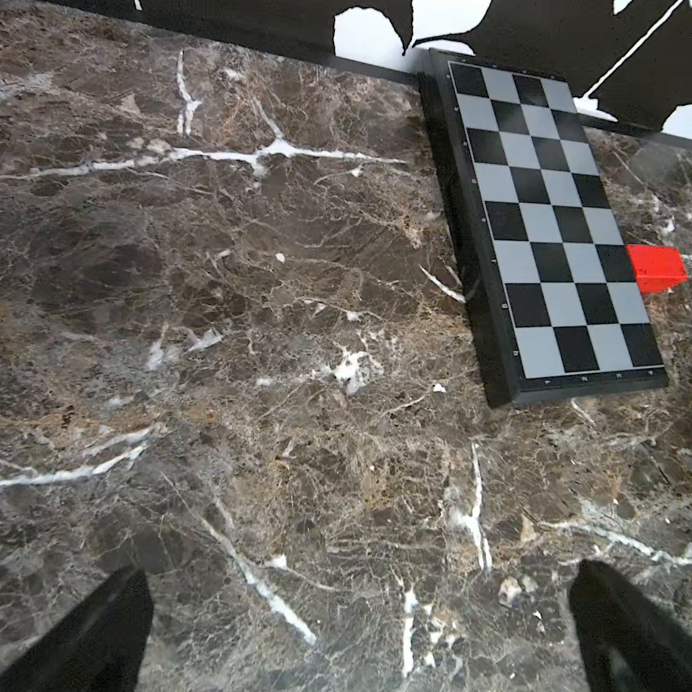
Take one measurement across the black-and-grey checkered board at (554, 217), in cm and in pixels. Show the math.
Real size ≈ 25.4 cm
Endpoints: (519, 73), (593, 371)
Size in pixels = √((593 − 519)² + (371 − 73)²) = 307 px
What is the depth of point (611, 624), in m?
0.08
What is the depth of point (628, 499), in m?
0.33
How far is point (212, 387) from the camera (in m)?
0.27
